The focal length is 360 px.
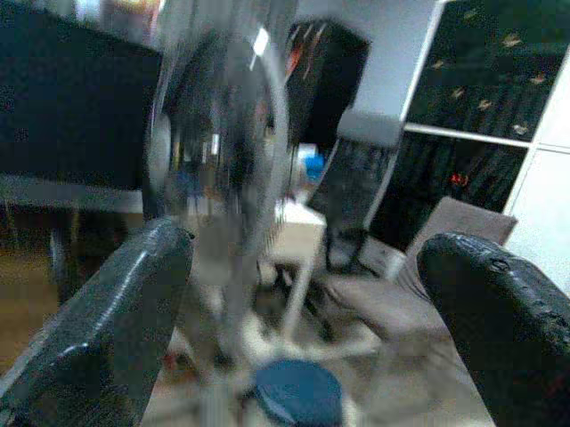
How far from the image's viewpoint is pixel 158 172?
24.69 inches

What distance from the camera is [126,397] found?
0.064 meters

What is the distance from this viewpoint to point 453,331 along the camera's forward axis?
3.46 inches

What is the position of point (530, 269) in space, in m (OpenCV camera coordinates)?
(0.052, 0.013, 0.075)

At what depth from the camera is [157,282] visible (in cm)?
7.5

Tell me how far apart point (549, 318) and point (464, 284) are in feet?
0.064

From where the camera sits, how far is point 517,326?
0.222ft

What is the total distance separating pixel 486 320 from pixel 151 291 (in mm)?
70

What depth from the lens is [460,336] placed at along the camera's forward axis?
8.6 centimetres

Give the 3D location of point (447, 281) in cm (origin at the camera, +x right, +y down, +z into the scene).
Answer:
(4.1, 1.8, 8.9)

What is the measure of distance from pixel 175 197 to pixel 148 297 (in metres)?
0.572

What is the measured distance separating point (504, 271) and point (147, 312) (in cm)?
7.2

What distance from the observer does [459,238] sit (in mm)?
90

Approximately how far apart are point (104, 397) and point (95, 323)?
1.3 centimetres

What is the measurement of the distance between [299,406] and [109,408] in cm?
102.3

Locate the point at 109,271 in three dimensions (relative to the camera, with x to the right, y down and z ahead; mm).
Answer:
(-34, 12, 69)

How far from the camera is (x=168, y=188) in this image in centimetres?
61.8

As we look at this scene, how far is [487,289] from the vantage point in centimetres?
7.5
